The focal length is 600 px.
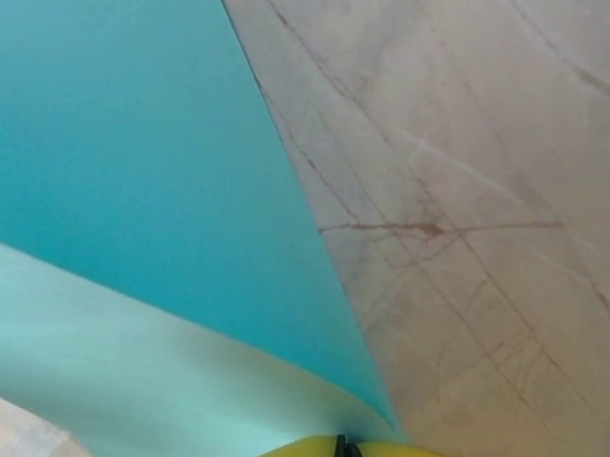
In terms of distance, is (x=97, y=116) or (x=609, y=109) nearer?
(x=609, y=109)

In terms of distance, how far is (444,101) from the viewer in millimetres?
59

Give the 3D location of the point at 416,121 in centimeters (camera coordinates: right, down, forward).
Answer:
(1.2, -1.1, 6.2)

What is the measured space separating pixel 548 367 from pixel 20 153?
9.2 centimetres

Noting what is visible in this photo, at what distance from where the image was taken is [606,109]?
0.165 feet

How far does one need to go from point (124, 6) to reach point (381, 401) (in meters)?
0.063

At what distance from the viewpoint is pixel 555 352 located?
63mm

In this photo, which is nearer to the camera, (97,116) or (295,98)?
(295,98)

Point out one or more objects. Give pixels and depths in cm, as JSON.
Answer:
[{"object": "sheet", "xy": [61, 132], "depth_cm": 9.9}]

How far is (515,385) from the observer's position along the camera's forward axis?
6.8 cm

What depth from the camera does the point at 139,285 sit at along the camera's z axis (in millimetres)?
105

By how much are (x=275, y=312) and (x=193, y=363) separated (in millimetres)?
27

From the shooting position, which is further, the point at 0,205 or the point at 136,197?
the point at 0,205

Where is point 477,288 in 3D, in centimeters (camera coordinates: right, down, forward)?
(1.9, 0.7, 6.6)

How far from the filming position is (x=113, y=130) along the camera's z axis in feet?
0.300

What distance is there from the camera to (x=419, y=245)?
0.068 meters

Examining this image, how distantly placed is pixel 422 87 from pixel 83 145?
6.0 cm

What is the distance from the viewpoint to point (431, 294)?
7.0cm
